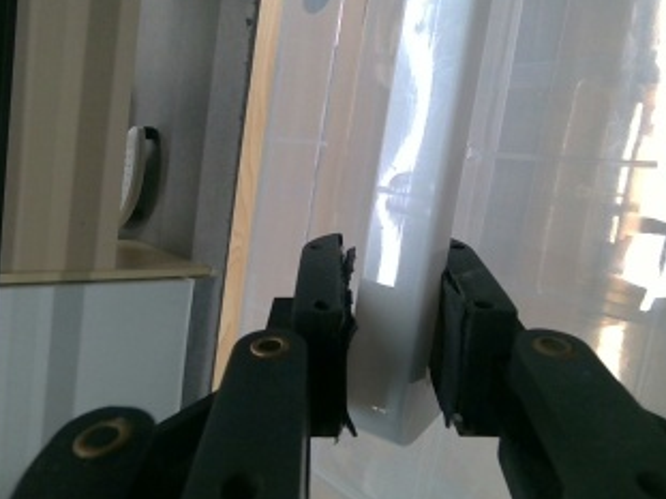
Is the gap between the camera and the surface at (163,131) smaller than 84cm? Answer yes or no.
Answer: no
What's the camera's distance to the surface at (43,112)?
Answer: 116cm
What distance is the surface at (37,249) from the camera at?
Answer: 121cm
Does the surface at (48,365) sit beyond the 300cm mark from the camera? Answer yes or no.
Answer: no
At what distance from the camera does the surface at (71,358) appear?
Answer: 128cm
